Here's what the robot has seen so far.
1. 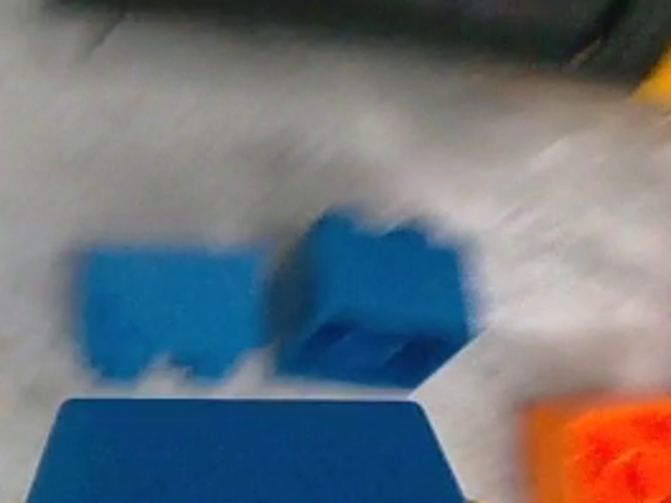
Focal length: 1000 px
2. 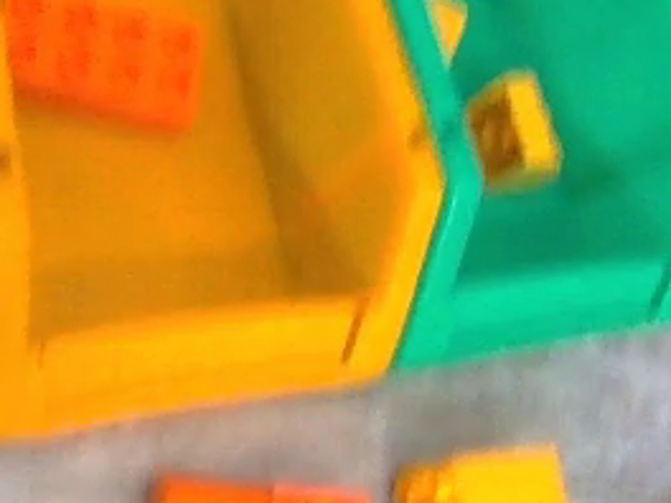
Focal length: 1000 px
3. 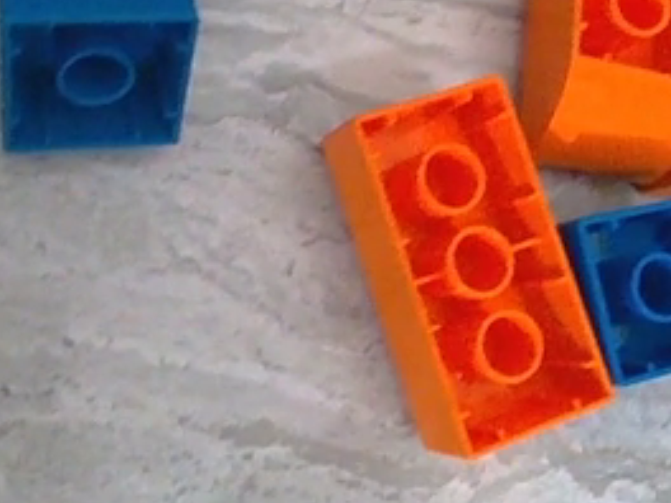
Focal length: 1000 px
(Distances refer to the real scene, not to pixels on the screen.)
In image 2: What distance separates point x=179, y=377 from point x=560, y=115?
roughly 19.4 centimetres

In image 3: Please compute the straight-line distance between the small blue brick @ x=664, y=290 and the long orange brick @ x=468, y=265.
It's about 4.0 centimetres.

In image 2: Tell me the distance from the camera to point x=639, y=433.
38.0 centimetres from the camera.

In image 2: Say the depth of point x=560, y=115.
38.5 centimetres or so.

